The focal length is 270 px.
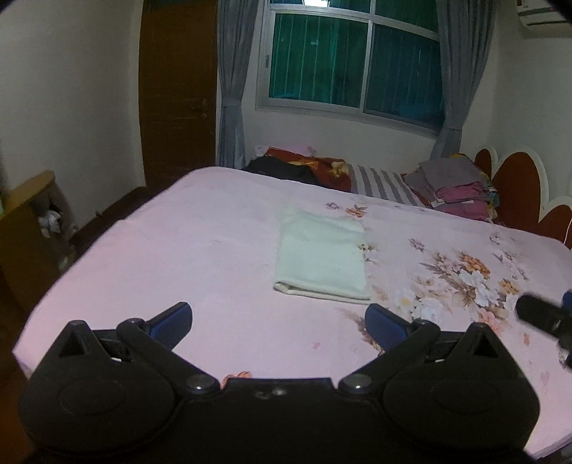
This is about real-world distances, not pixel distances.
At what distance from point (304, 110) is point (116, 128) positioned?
167.4cm

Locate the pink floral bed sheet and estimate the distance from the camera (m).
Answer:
[179,232], 0.565 m

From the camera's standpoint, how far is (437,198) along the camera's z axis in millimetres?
1550

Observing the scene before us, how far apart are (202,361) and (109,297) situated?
20.6 centimetres

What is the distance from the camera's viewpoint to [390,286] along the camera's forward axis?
508 mm

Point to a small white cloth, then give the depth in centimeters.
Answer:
[322, 255], 57.1 centimeters

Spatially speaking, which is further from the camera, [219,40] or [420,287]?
[219,40]

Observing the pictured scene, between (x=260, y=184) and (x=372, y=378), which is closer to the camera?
(x=372, y=378)

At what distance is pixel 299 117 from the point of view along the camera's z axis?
2.009m

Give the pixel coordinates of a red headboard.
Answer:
(518, 186)

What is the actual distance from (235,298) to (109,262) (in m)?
0.272

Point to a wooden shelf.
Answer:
(32, 228)

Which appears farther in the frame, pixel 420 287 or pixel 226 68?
pixel 226 68

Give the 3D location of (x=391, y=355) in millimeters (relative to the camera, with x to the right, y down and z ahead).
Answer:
(34, 35, 73)

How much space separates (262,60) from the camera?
1.760 m

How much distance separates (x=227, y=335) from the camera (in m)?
0.376

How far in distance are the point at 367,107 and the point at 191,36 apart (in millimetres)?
1596

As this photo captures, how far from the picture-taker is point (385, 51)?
1590 millimetres

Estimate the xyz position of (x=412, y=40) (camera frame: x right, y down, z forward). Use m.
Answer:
(1.046, -1.641, 1.469)

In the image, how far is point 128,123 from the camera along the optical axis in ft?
6.578

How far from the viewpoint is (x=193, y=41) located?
161.8 centimetres
